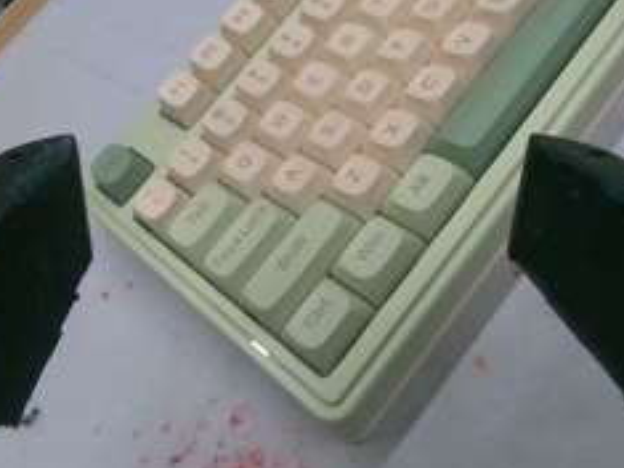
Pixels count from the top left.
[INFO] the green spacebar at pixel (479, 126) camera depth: 17 centimetres
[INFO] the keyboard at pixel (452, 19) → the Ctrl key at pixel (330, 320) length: 11 centimetres
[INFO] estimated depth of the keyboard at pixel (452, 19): 19 centimetres
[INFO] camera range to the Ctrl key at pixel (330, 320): 15 centimetres
